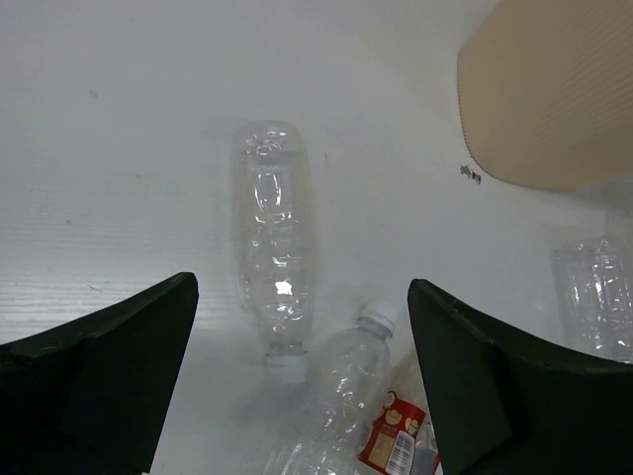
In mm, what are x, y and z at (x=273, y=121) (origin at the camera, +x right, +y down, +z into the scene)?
(-42, -117, 380)

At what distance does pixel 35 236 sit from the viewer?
29.5 centimetres

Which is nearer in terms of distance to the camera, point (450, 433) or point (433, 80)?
point (450, 433)

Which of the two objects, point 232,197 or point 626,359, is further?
point 626,359

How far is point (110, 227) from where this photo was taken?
0.313m

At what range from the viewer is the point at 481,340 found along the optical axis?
8.5 centimetres

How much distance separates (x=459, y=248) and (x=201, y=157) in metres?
0.275

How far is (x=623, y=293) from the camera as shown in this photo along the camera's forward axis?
1.537ft

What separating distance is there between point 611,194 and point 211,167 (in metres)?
0.507

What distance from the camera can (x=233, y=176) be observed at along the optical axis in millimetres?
354

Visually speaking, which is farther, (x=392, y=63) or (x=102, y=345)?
(x=392, y=63)

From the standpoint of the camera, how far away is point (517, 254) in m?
0.433

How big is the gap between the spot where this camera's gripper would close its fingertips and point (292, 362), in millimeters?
202

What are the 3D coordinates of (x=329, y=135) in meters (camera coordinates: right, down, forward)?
(0.014, -0.108, 0.395)

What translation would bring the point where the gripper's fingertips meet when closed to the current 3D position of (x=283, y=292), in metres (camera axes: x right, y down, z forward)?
(-0.023, 0.029, 0.194)

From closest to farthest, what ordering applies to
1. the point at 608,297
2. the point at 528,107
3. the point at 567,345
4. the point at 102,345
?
the point at 102,345 → the point at 528,107 → the point at 567,345 → the point at 608,297

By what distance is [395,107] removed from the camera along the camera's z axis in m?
0.430

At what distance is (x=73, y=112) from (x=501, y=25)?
0.413 metres

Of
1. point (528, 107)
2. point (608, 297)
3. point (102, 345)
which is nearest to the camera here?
point (102, 345)

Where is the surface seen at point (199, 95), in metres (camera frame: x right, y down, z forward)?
(-0.110, -0.137, 0.363)

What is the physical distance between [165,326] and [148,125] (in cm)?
27.5

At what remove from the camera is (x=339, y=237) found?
0.372 metres

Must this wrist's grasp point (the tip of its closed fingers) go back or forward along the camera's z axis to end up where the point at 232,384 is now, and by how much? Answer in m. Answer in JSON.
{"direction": "forward", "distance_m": 0.164}

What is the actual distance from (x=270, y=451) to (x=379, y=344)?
0.130 metres

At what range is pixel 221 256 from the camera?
0.334 metres

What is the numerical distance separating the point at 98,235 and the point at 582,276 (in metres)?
0.512

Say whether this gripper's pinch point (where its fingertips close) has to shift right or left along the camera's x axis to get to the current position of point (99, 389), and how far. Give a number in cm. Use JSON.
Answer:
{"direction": "left", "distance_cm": 4.2}
